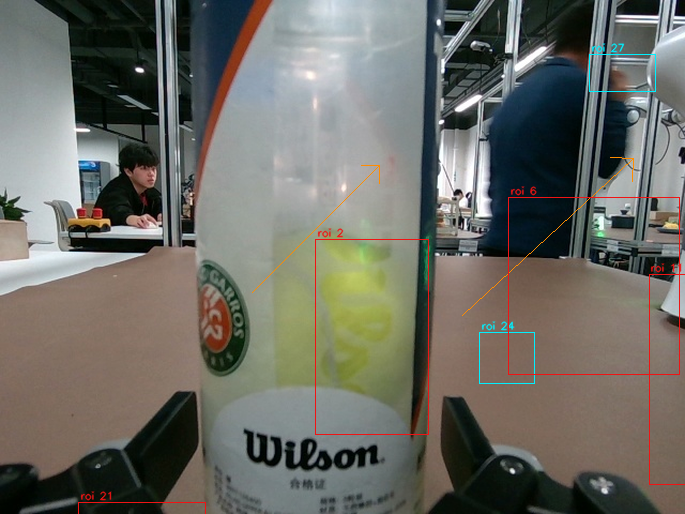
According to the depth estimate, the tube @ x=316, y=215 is 10 centimetres from the camera.
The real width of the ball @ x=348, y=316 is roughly 4 centimetres.
